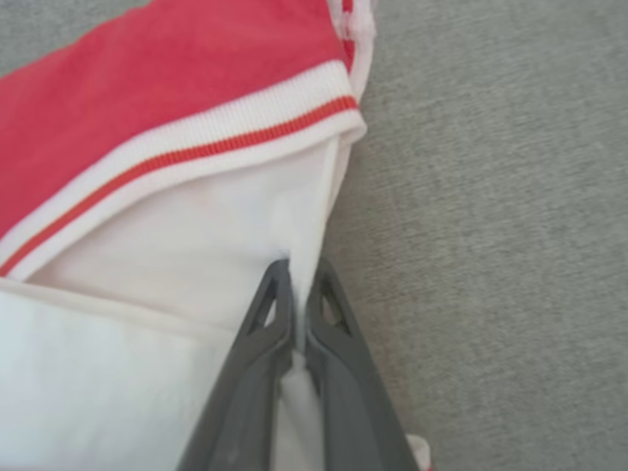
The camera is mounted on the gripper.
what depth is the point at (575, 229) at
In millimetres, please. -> It's about 107 millimetres away.
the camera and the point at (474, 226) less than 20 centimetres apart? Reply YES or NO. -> YES
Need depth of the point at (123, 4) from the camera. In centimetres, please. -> Somewhere near 12.9 centimetres.
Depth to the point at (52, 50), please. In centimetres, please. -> Depth: 12.7 centimetres.
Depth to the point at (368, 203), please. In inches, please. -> Looks like 4.4 inches.
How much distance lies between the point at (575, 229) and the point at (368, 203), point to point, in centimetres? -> roughly 5.4 centimetres
